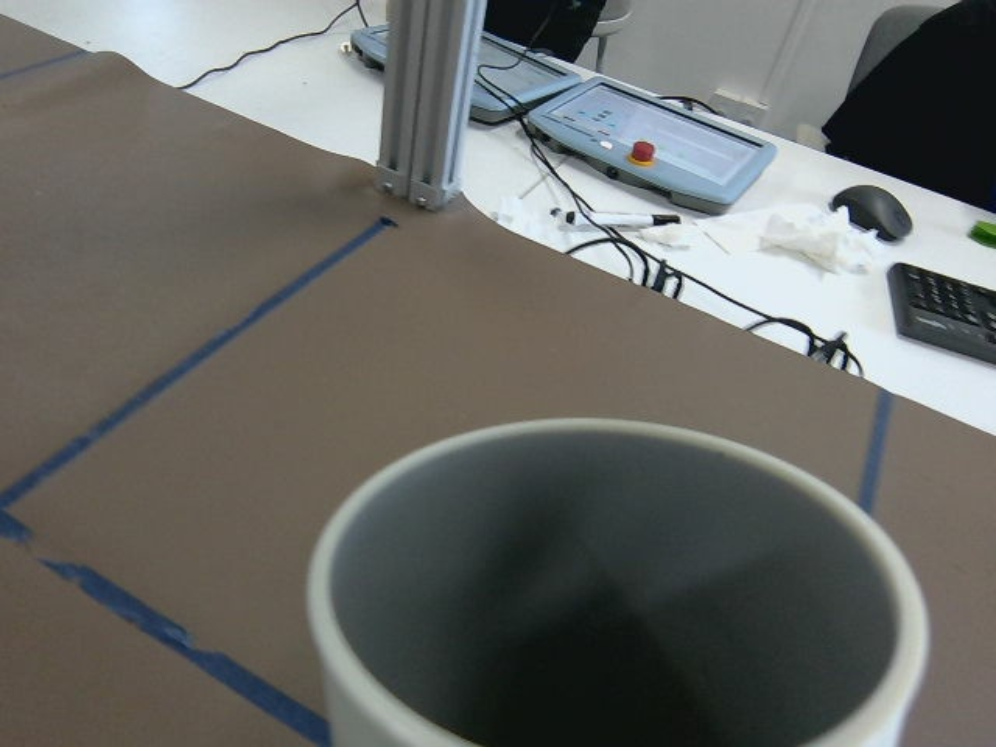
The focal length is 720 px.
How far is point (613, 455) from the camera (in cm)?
12.6
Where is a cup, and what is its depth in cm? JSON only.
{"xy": [545, 582], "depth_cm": 13.7}
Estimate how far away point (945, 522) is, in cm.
44.4
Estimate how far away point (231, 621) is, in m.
0.33
